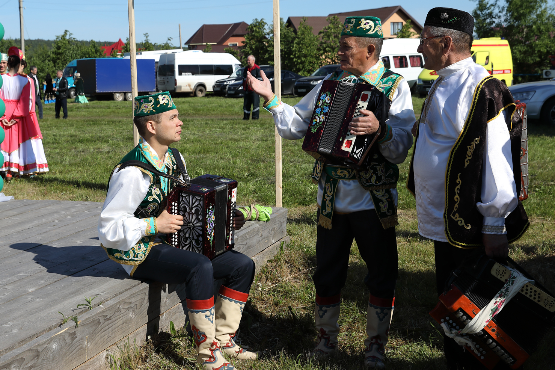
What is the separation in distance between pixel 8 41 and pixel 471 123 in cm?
5729

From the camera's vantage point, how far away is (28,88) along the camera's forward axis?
28.0 ft

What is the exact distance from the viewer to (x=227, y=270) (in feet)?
11.4

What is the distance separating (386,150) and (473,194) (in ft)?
2.05

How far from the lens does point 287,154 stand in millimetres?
10443

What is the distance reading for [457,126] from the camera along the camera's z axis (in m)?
2.64

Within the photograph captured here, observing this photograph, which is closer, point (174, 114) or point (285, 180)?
point (174, 114)

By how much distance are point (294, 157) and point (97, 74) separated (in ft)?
68.5

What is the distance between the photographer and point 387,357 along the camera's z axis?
3.55m

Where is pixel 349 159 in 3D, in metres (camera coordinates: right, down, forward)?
(0.39, -0.14, 3.03)

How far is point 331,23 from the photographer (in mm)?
37324

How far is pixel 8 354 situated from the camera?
2501 millimetres

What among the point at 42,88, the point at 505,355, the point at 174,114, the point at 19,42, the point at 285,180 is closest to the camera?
the point at 505,355

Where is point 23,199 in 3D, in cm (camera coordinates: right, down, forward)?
(-292, 16, 645)

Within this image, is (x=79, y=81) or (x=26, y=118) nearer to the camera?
(x=26, y=118)

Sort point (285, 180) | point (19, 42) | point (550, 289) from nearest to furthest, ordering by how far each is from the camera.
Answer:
point (550, 289) < point (285, 180) < point (19, 42)

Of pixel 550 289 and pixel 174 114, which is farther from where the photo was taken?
pixel 550 289

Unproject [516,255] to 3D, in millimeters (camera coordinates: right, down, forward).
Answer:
(2225, 656, 5159)

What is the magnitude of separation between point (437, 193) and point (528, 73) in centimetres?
2856

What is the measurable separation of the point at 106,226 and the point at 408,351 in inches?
81.0

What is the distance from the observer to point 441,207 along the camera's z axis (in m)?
2.83

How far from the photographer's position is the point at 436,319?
2801mm

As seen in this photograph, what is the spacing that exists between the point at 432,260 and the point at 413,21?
53.4 metres
